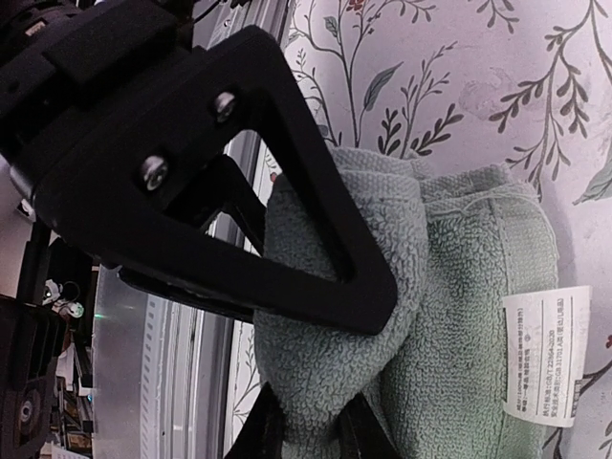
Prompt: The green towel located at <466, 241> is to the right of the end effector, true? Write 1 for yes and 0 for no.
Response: 1

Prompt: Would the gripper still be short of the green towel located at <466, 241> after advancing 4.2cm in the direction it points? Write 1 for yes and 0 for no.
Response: 0

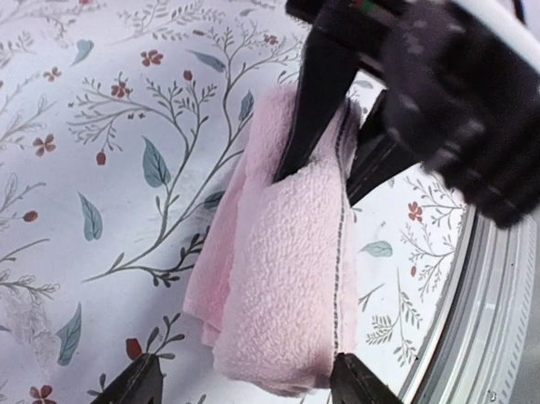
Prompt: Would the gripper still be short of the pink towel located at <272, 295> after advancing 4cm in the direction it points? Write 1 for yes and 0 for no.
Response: 0

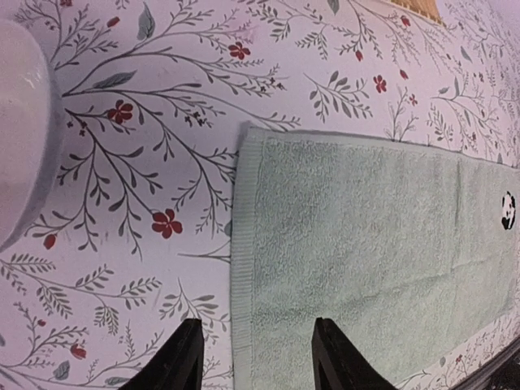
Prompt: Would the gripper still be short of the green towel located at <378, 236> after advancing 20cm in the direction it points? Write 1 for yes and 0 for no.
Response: 0

